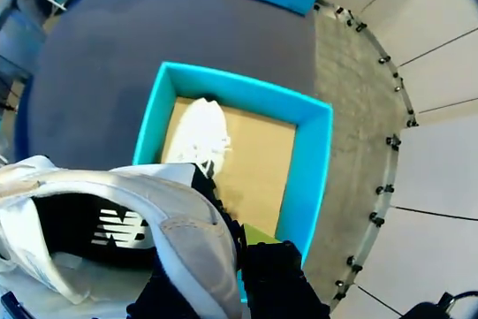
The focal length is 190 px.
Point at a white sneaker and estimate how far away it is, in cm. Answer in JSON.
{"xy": [201, 141], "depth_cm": 30.3}
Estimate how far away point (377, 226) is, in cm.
130.8
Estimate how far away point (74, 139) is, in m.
0.35
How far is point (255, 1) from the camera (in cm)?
43.6
